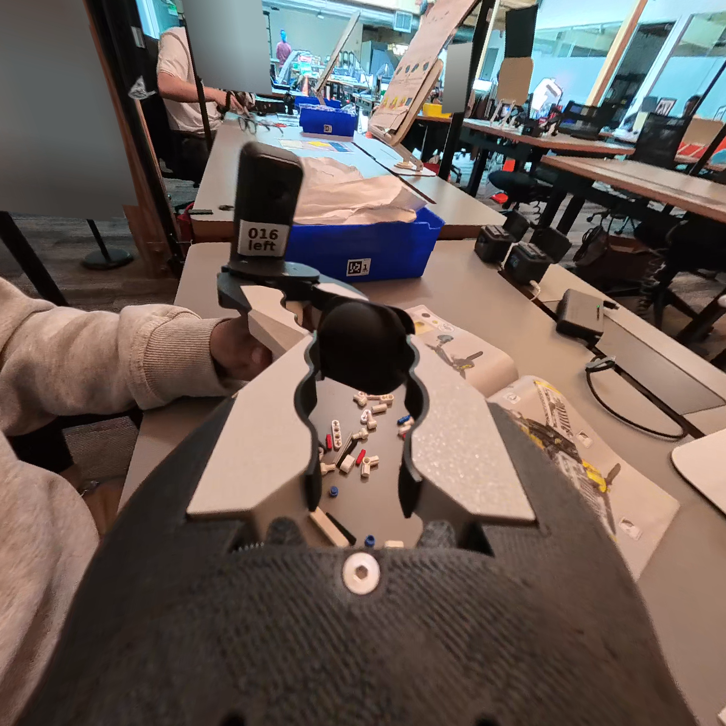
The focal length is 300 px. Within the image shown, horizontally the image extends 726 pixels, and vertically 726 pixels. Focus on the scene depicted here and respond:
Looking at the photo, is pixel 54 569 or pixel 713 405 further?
pixel 713 405

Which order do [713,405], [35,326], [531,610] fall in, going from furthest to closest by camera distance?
[713,405], [35,326], [531,610]

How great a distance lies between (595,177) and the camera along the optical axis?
5.204ft

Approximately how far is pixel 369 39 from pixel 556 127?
14.244 feet

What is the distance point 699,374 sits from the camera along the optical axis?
1.440ft

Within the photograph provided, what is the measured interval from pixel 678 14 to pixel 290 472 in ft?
29.654

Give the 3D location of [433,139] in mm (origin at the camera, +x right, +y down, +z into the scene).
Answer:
(853, -2690, 3663)

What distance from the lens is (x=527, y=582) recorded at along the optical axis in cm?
4.9

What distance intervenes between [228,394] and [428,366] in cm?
25.2

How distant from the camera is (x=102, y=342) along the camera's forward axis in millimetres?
279

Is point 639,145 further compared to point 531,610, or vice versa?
point 639,145

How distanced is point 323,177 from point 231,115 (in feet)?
6.227

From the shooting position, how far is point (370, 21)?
4.578 meters

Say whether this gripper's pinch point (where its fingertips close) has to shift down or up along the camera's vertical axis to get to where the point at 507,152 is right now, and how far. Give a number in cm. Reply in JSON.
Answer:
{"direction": "up", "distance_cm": 149.1}

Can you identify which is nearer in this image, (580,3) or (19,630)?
(19,630)

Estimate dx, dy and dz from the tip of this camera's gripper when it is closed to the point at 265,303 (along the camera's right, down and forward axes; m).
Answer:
(-0.060, -0.022, 0.034)

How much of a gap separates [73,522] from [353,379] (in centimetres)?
27.5

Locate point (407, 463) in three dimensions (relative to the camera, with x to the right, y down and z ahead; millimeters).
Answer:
(11, 24, 74)

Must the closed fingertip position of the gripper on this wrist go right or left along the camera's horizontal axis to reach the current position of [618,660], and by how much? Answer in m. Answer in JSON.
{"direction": "right", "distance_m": 0.037}

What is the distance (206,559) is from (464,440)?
0.062 meters

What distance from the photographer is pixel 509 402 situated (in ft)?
1.073

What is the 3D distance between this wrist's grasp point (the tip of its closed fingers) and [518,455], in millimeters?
94

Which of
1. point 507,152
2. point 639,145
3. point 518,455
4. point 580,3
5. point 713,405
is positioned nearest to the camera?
point 518,455

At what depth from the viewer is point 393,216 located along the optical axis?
462mm

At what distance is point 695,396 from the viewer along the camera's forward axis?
0.403 meters

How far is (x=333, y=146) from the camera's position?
130.0 cm

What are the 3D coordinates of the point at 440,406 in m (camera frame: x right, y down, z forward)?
(0.023, 0.013, 0.090)
